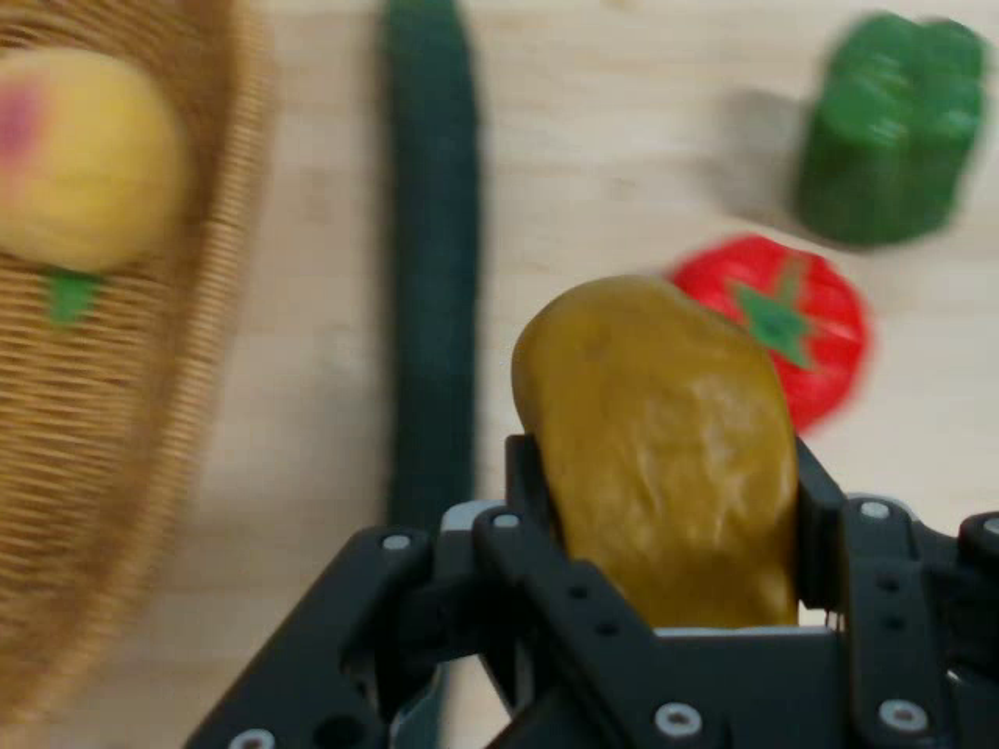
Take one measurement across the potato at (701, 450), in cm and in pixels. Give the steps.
Physical span ≈ 4.4 cm
Edge pixels: (540, 450), (795, 450)
Span in the image = 795 - 540 = 255 px
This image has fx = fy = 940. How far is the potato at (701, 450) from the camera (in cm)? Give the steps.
Depth = focal length · physical span / span in the image = 940 · 4.4 / 255 = 16.2 cm
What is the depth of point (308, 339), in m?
0.369
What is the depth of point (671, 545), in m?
0.155
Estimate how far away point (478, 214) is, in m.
0.361
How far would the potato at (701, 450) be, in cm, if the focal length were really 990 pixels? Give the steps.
Depth = focal length · physical span / span in the image = 990 · 4.4 / 255 = 17.1 cm
